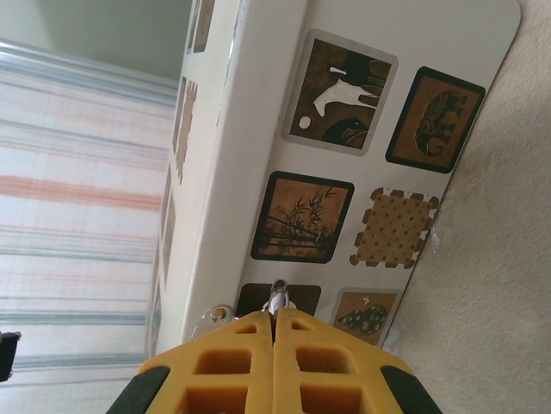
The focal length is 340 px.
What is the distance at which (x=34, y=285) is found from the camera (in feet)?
1.937

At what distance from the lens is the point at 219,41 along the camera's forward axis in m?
0.090

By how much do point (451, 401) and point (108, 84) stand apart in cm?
77.9

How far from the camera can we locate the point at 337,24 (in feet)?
0.263

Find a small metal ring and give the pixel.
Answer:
[211,318]

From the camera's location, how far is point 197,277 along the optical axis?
0.306 ft

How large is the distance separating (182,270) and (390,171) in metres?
0.072

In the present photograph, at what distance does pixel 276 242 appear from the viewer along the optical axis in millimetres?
98

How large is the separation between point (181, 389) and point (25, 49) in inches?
31.46

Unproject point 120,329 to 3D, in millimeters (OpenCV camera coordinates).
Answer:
(-285, 232, 627)

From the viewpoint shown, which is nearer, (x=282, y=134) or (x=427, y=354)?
(x=282, y=134)

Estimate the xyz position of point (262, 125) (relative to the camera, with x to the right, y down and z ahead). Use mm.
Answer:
(-3, -19, 83)

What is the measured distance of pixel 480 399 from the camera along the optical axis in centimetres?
10.0

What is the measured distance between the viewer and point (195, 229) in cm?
9.5

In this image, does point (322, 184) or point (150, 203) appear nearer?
point (322, 184)

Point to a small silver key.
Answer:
(277, 297)

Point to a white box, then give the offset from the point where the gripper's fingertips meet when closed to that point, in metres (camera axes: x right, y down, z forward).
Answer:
[259,103], offset (-0.004, -0.058, -0.013)

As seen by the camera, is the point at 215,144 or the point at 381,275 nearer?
the point at 215,144

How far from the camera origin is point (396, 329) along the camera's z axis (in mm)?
134

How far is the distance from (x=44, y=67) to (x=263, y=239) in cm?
76.0
